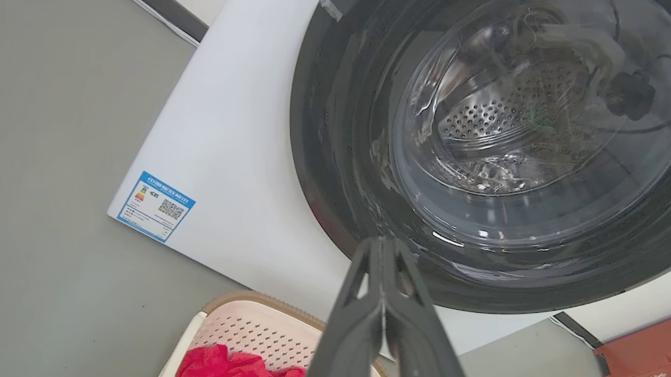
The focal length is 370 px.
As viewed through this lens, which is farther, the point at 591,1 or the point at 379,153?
the point at 379,153

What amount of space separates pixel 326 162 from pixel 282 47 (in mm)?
126

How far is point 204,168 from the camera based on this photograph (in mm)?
495

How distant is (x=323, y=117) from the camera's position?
40.7cm

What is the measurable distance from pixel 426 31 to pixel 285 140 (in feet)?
0.646

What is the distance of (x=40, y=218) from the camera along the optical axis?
535 mm

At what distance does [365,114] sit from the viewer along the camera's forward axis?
1.350 ft

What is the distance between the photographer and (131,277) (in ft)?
1.820

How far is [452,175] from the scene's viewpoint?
480 millimetres

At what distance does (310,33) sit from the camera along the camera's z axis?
0.352 meters

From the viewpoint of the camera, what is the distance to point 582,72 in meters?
0.375

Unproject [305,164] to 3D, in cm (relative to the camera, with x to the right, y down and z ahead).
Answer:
(-3.3, -2.7, 43.9)

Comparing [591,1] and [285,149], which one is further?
[285,149]

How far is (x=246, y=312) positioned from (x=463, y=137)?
0.353 m

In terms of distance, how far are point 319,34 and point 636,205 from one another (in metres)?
0.426

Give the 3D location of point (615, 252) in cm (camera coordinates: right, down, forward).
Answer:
(37.2, 8.3, 44.5)

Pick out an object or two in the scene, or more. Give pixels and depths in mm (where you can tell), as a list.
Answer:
- floor [14,235]: 504 mm
- blue label [155,207]
- white washer [243,152]: 474 mm
- laundry basket [246,327]: 505 mm
